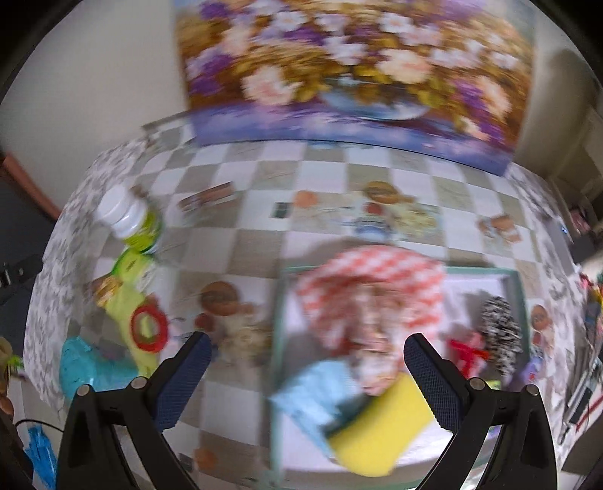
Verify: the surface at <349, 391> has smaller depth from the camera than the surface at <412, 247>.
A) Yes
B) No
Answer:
A
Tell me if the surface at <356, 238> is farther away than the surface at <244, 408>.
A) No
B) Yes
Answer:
B
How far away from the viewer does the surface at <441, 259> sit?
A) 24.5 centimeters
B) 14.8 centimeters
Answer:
A
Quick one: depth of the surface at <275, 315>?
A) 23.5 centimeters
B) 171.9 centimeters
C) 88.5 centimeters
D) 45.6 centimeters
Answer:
A
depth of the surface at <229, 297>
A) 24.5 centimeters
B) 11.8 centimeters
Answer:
A
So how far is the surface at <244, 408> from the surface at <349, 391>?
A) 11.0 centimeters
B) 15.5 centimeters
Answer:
A
